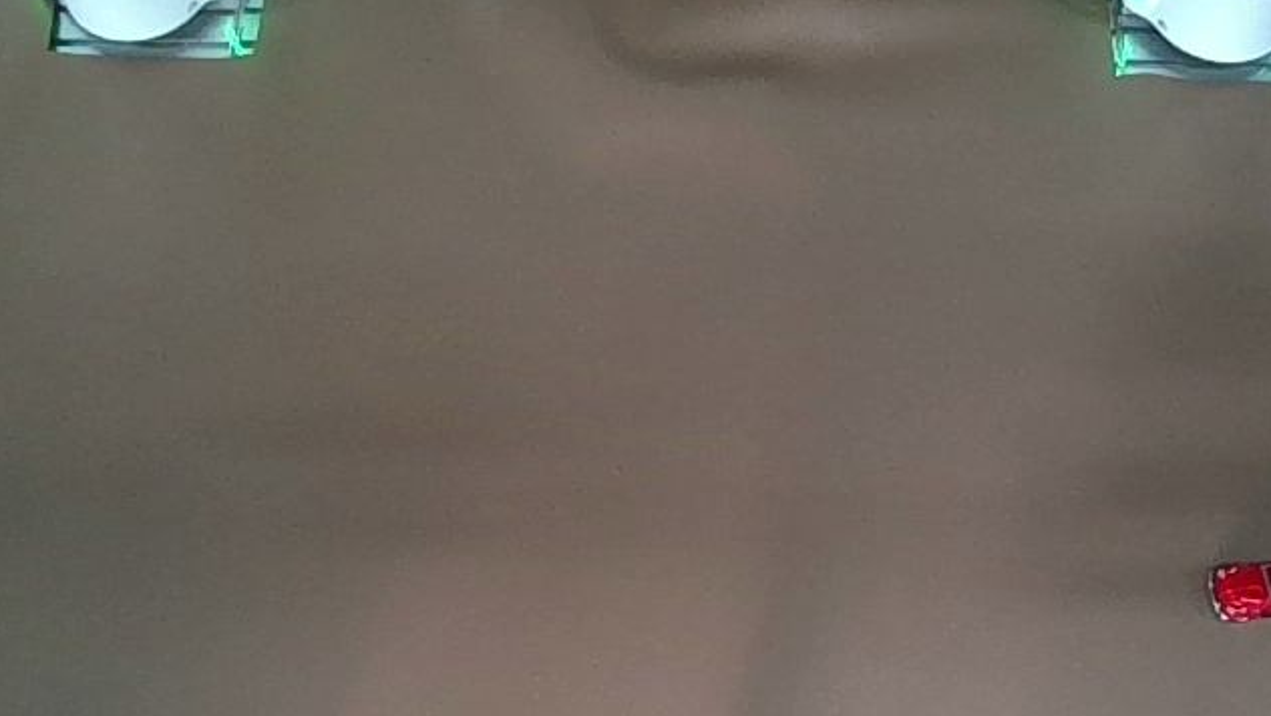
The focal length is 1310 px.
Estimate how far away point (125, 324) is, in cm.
116.0
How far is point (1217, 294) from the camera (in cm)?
116.6
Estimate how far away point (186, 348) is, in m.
1.15
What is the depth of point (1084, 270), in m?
1.18
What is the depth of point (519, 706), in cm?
104.8
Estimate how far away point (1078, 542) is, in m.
1.10
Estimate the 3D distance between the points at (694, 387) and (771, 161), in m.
0.23
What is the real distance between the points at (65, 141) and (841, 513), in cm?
79.7
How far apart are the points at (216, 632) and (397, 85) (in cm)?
54.0
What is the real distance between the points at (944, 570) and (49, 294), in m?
0.82
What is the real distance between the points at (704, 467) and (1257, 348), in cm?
49.8
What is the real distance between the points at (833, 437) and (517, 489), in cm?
27.4
